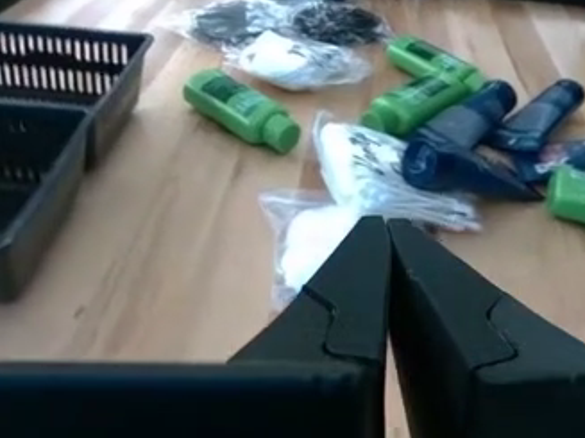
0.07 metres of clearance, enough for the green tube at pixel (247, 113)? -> yes
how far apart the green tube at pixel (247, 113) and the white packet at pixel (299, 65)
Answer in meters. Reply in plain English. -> The distance of the green tube at pixel (247, 113) from the white packet at pixel (299, 65) is about 0.094 metres.
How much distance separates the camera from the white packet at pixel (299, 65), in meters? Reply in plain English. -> The camera's distance to the white packet at pixel (299, 65) comes out to 0.485 metres.
